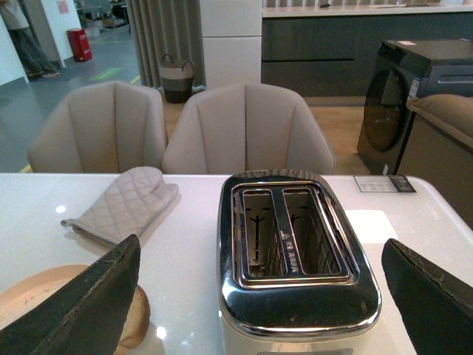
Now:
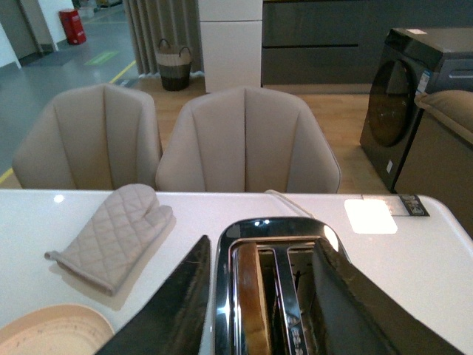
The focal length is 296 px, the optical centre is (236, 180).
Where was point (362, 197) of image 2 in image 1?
[353, 176]
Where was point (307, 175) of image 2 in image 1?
[304, 162]
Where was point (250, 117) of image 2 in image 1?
[250, 110]
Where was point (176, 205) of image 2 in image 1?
[181, 185]
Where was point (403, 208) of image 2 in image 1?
[392, 186]
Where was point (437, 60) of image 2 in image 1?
[425, 66]
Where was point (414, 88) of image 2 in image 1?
[406, 94]
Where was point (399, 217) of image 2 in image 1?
[388, 193]
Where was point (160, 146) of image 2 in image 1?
[166, 137]
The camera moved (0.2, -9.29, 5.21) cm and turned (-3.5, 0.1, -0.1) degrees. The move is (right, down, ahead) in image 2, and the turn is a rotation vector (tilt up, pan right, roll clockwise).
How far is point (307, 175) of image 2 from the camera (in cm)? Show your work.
Match in image 1: (304, 162)
Lens distortion: small
Corrected for the turn = (304, 162) rotated by (3.5, -0.1, 0.1) degrees = (304, 144)
Shift in y = 144 - 175 = -31 px
Pixels from centre = 144 - 180 = -36 px
Depth = (focal length × move down - pixels from centre × move ahead) / shift = (296 × (-9.29) - (-36) × 5.21) / (-31) = (-2749.84 - (-187.56)) / (-31) = -2562.28 / (-31) = 82.7 cm
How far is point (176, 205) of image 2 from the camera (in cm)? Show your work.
Match in image 1: (181, 185)
Lens distortion: small
Corrected for the turn = (181, 185) rotated by (3.5, -0.1, 0.1) degrees = (180, 167)
Shift in y = 167 - 205 = -38 px
Pixels from centre = 167 - 180 = -13 px
Depth = (focal length × move down - pixels from centre × move ahead) / shift = (296 × (-9.29) - (-13) × 5.21) / (-38) = (-2749.84 - (-67.73)) / (-38) = -2682.11 / (-38) = 70.6 cm
